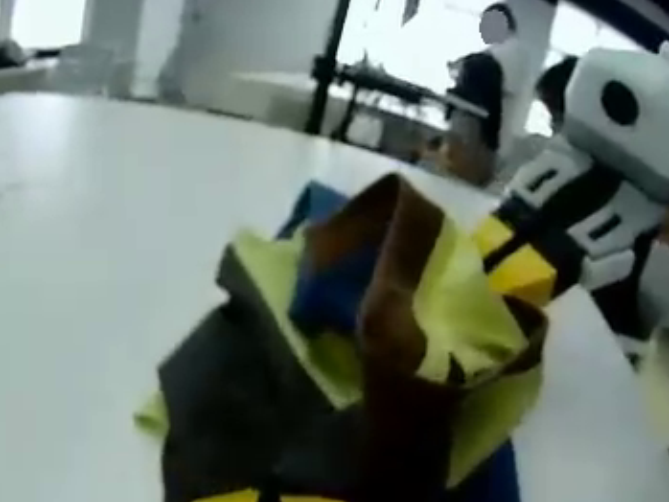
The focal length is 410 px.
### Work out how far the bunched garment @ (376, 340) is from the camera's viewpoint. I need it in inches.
Roughly 3.9 in

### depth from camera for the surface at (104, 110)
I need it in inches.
Roughly 23.8 in

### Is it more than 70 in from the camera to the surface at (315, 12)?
Yes

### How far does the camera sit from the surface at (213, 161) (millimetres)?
Roughly 428 mm

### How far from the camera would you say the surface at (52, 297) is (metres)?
Roughly 0.171 m

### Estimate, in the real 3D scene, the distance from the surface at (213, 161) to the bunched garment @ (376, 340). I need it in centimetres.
Roughly 37.7 cm

